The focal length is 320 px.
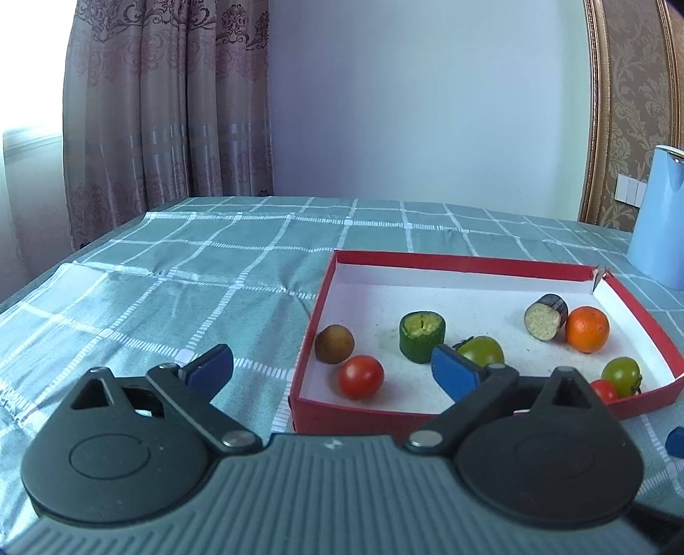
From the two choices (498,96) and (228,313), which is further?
(498,96)

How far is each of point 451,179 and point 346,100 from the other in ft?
1.608

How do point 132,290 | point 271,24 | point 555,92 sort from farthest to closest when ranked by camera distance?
1. point 271,24
2. point 555,92
3. point 132,290

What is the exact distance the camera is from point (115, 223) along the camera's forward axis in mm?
750

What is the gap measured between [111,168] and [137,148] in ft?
0.317

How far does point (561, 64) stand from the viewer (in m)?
0.697

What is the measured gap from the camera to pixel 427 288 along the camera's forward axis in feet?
1.012

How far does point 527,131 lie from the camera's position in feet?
2.859

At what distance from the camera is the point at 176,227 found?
0.481 meters

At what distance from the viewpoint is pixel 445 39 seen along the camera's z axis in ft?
2.774

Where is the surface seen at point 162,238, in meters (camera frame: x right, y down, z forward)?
(-0.264, -0.050, 0.441)

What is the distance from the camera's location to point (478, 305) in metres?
0.280

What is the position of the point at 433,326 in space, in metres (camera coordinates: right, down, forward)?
(0.068, 0.038, 0.208)

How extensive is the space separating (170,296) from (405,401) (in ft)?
0.795

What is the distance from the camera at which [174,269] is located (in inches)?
13.61

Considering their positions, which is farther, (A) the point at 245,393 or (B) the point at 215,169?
(B) the point at 215,169

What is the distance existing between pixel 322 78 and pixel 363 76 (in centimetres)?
16.5

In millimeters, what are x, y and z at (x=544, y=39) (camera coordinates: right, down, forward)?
(723, -793, 685)

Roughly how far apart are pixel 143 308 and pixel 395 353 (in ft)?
0.770

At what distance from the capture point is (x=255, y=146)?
4.084ft

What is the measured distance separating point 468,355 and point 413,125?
1.047 meters

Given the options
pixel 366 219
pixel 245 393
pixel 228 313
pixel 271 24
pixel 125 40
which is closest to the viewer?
pixel 245 393

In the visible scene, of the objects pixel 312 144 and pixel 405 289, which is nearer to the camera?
pixel 405 289
